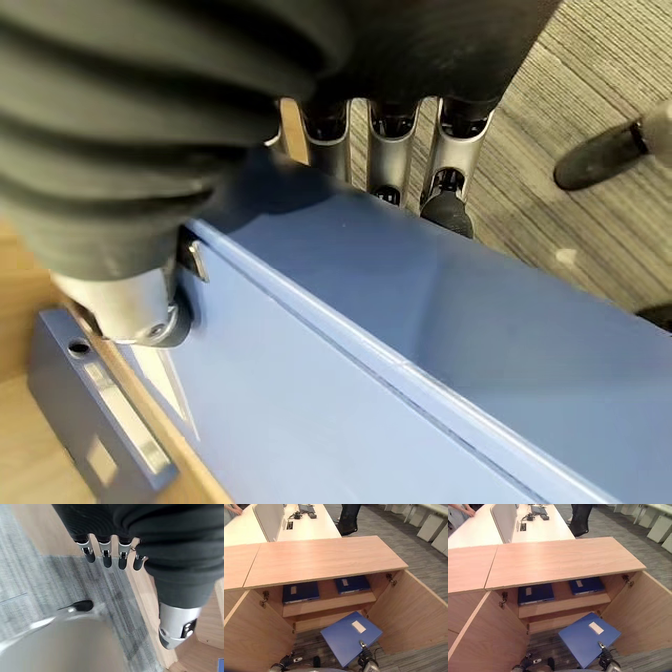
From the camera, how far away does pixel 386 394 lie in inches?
2.57

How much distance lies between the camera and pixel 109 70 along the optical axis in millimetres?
47

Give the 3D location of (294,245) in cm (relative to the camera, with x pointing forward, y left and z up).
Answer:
(8.2, 0.6, 0.6)

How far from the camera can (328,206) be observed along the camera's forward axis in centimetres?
9.8

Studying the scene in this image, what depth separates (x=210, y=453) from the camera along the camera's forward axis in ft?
0.65

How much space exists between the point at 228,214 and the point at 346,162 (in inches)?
2.90

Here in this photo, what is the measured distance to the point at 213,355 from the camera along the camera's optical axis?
12.0cm

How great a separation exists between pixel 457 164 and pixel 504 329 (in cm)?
7.7

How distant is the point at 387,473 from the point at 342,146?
0.11 m

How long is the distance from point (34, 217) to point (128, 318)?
0.129ft

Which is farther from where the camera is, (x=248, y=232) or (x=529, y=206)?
(x=529, y=206)

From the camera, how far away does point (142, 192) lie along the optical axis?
0.07 m

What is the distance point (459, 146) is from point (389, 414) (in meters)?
0.10

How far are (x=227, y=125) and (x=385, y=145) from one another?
89 millimetres

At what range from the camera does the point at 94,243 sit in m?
0.07

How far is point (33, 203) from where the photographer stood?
61mm

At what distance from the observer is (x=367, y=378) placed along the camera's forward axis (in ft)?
0.22

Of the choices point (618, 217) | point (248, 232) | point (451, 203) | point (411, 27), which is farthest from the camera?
point (618, 217)

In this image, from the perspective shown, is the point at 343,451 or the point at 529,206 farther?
the point at 529,206

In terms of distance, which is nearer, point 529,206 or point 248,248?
point 248,248

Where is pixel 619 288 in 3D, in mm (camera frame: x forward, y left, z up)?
(561, -504, -35)

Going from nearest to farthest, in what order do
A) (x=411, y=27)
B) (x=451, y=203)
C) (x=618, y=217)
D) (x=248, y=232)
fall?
1. (x=411, y=27)
2. (x=248, y=232)
3. (x=451, y=203)
4. (x=618, y=217)

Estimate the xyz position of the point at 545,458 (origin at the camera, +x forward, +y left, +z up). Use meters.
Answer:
(0.052, -0.035, -0.030)
